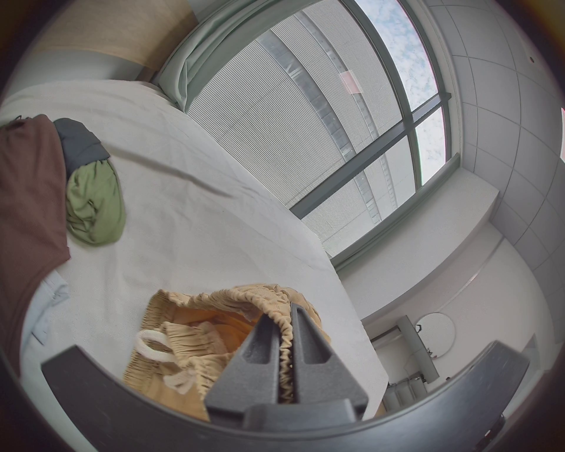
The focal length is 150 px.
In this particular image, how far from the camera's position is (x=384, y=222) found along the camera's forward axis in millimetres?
1755

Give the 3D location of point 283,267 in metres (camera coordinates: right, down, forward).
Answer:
(0.006, 0.148, 0.548)

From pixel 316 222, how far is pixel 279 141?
89.2 cm

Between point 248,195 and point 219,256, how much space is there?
18.26 inches

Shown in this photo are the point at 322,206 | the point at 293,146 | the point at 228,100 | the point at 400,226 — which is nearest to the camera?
the point at 228,100

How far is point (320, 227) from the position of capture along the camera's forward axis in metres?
1.681

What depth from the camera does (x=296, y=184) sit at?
1.383m

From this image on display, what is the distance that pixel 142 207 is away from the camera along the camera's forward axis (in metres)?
0.223

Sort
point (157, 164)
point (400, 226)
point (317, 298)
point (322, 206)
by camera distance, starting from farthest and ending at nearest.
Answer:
point (400, 226), point (322, 206), point (317, 298), point (157, 164)

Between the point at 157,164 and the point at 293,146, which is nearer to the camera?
the point at 157,164

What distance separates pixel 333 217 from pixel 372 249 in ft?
2.517

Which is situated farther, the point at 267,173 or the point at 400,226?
the point at 400,226

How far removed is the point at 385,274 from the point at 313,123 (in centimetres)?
183.1

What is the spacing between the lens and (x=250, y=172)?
1188mm

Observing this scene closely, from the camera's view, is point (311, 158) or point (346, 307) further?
point (311, 158)

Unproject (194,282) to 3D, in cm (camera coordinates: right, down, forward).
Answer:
(-15.2, 9.9, 23.5)

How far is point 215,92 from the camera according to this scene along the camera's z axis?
740 millimetres

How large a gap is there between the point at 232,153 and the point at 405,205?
2104 millimetres

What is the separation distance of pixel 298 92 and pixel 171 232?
1.207 meters

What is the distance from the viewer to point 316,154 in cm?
124.5

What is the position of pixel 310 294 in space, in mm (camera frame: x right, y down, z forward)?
(116, 271, 577)

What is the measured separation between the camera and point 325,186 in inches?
55.87

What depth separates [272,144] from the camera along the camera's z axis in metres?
1.090
